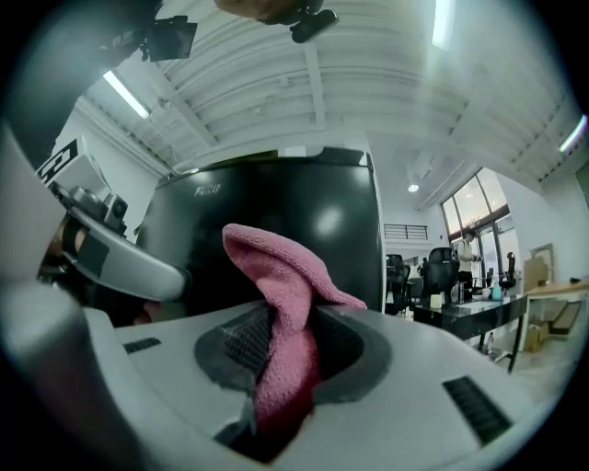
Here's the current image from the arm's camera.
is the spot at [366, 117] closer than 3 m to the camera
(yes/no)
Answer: Yes.
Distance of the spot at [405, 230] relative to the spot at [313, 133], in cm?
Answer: Around 717.2 cm.
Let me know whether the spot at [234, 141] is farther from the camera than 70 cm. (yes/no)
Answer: Yes.
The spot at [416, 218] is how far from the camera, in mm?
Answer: Around 5939 mm.
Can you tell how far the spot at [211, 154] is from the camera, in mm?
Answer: Around 1880 mm.
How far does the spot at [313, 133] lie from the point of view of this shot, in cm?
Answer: Around 151.4 cm.
